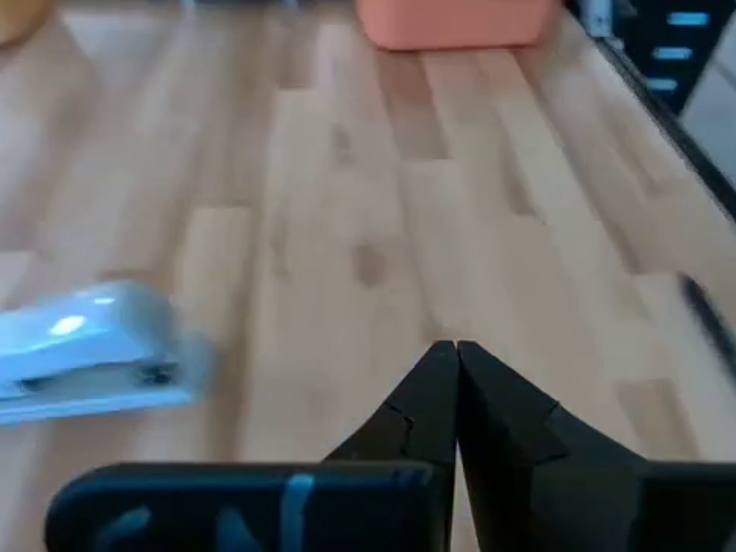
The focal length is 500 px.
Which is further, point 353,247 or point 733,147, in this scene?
point 733,147

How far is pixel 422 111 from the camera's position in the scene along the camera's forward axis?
40.2 cm

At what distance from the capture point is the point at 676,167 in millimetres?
353

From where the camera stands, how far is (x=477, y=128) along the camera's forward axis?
388 millimetres

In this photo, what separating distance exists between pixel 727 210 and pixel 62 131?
480 millimetres

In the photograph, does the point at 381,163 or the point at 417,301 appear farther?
the point at 381,163

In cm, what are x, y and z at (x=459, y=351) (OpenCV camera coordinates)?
(1.8, 1.5, 9.7)

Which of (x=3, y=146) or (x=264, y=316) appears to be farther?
(x=3, y=146)

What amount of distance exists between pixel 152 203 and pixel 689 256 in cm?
34.4

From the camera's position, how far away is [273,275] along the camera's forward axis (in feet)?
0.954

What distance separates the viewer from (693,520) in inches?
1.37

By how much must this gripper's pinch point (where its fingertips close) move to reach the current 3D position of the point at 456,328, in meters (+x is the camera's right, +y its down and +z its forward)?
(0.027, 0.008, 0.155)

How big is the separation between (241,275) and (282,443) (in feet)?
0.346

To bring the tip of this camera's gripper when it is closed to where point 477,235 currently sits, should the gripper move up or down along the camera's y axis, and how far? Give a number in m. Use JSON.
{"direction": "up", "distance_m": 0.046}

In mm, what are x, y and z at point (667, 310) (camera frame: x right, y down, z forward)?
(172, 20, 268)

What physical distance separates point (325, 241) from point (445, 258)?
2.90 inches

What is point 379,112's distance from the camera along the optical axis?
40.2 cm

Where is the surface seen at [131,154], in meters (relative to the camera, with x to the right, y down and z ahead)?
(-0.166, -0.086, 0.368)

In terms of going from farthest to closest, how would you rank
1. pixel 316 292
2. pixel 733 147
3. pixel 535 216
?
pixel 733 147 > pixel 535 216 > pixel 316 292

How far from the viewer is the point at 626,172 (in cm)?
35.0

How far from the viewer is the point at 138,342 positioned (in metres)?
0.211

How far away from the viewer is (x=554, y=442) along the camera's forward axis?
0.061 metres

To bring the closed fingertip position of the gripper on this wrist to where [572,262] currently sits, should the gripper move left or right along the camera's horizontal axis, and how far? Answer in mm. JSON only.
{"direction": "right", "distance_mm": 104}

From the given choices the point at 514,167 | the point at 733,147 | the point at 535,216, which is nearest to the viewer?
the point at 535,216

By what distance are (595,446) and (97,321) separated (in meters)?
0.197

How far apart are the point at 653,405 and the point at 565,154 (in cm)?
20.6

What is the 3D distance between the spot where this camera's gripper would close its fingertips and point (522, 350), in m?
0.158
